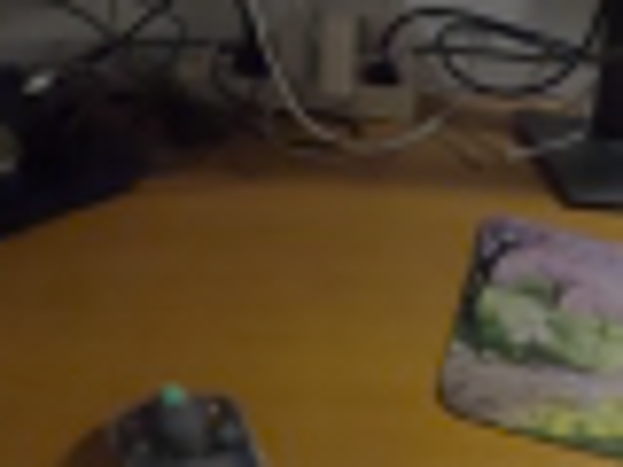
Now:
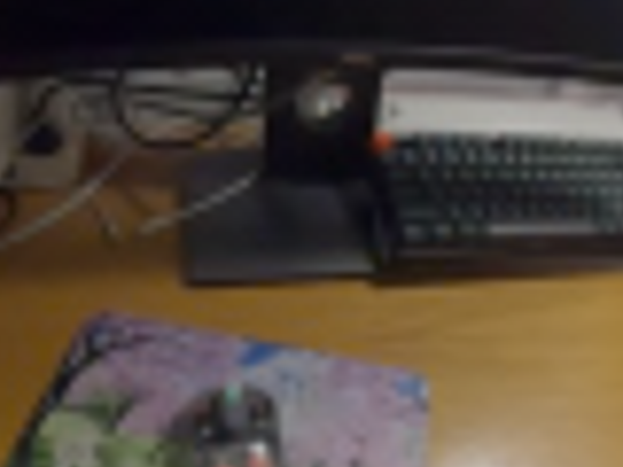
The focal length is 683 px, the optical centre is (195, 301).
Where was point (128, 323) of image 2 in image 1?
[527, 225]
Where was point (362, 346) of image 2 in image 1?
out of view
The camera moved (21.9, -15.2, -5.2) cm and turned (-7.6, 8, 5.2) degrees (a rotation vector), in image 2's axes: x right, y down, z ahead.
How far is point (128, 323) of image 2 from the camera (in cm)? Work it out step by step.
Match in image 1: (527, 225)
Lens distortion: too large to triangulate
Depth ~ 52.5 cm
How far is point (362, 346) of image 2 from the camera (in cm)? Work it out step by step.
Match in image 1: out of view, so can't triangulate
Depth ~ 50.8 cm
